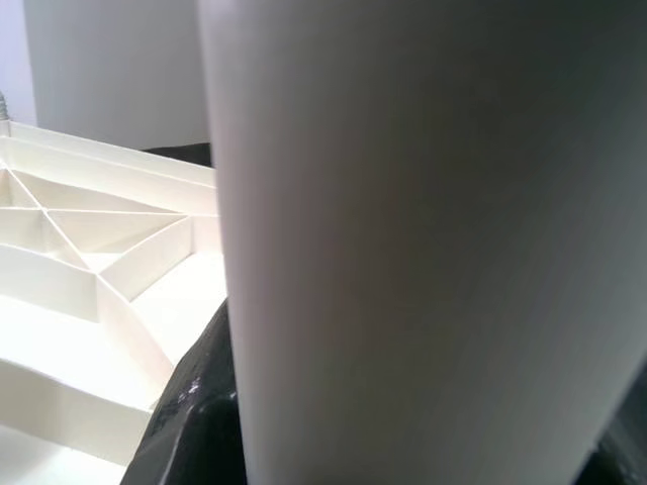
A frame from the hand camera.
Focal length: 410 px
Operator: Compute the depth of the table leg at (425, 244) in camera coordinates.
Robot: 0.048m
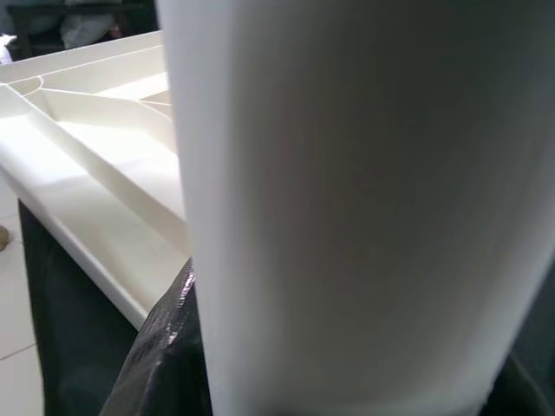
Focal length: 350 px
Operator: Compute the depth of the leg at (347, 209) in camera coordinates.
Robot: 0.047m
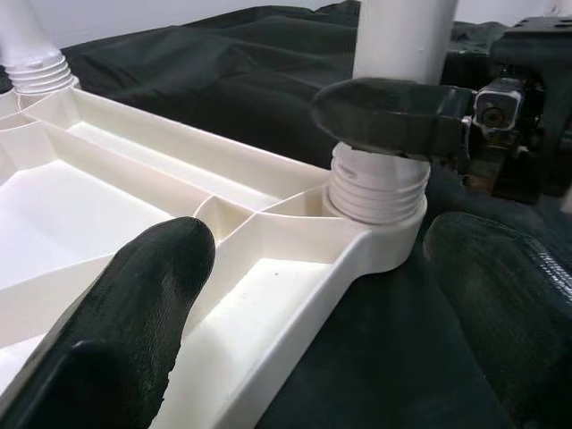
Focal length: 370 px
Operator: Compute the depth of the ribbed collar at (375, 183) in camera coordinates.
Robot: 0.145m
